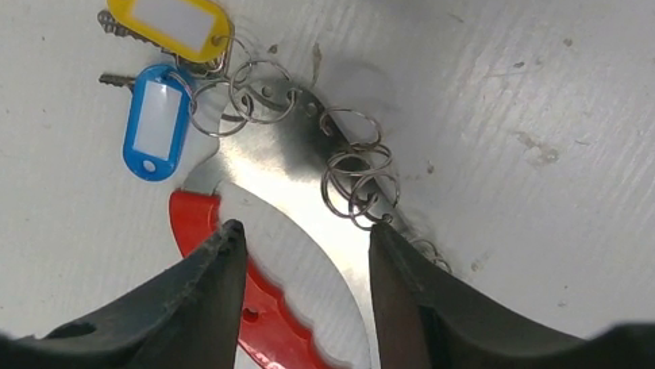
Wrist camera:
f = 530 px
Input: How wide is the blue tag, for grasping purposes (cm)? Reply in plain English.
Output: Best guess: 2.3 centimetres.
Input: Straight-line distance, the yellow-tagged key seen at (155, 7) to the blue tag seen at (158, 119) (cm)? Reply in plain English.
Output: Estimated: 4.1 centimetres.
